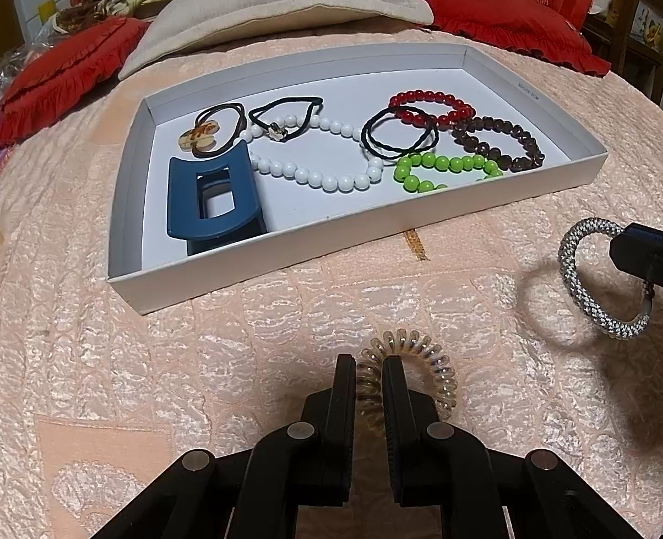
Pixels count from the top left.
What's the depth to the spot at pixel <274, 376> (mm)? Roughly is fine. Format: JSON
Answer:
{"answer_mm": 141}
What's the depth to the spot at pixel <569, 260> (mm)? Roughly is fine. Format: JSON
Answer:
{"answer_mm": 110}
What's the depth to the spot at pixel <183, 147> (mm)? Roughly is fine. Format: JSON
Answer:
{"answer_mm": 233}
What's the depth to the spot at pixel <623, 232> (mm)? Roughly is fine. Format: JSON
Answer:
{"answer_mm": 110}
What's the depth to the spot at pixel <360, 151> (mm)? Roughly is fine. Format: JSON
Answer:
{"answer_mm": 221}
What's the depth to the spot at pixel <140, 36> (mm)? Roughly is fine. Format: JSON
Answer:
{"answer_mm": 366}
